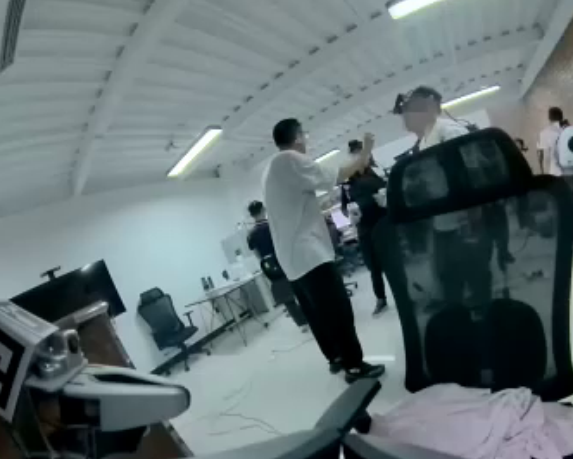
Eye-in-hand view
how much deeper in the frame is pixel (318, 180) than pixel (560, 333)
1.19m
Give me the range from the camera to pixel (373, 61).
3.23m
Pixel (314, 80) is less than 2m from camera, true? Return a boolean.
false
